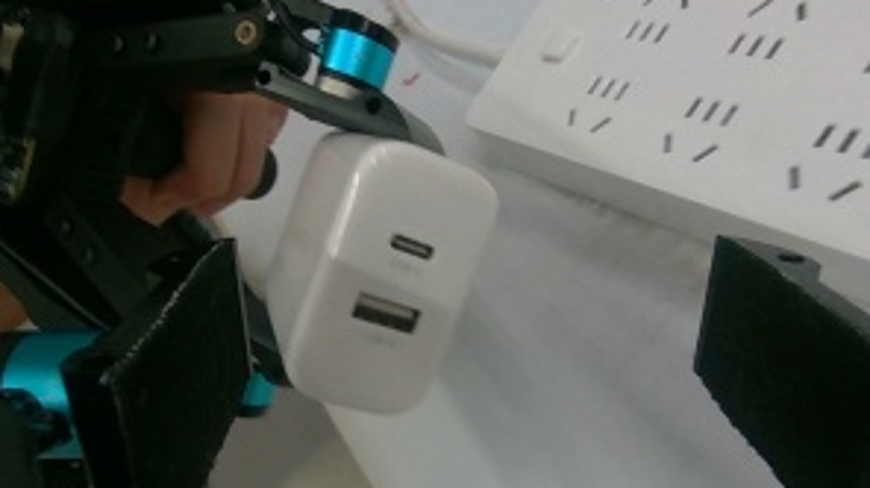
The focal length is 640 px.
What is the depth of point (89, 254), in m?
0.162
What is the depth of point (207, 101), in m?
0.197
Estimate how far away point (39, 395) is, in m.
0.081
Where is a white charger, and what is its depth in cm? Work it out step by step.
Location: (395, 210)
Edges: (322, 397), (418, 147)
Size in pixels = √((418 − 322)² + (397 − 147)²) = 268 px
True size ≈ 4.7 cm
Distance from the camera = focal length × true size / size in pixels = 640 × 4.7 / 268 = 11.2 cm
